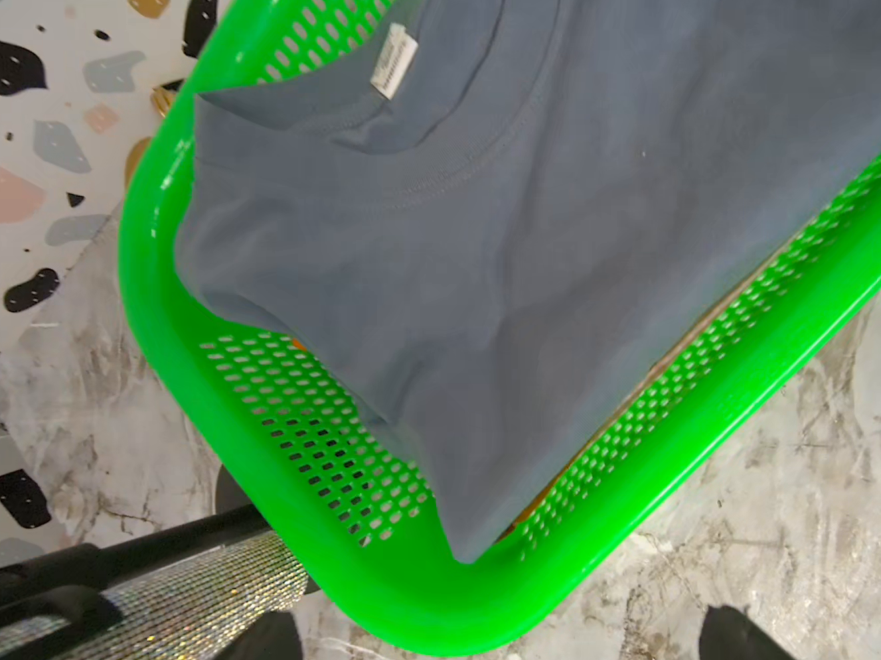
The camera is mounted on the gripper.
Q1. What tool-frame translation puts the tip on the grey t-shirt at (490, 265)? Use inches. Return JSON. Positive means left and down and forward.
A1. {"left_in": 0, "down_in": -1, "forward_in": 6}

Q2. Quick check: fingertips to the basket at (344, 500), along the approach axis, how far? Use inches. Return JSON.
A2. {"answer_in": 4}

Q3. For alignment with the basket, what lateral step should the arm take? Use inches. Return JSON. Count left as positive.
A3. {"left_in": 3}

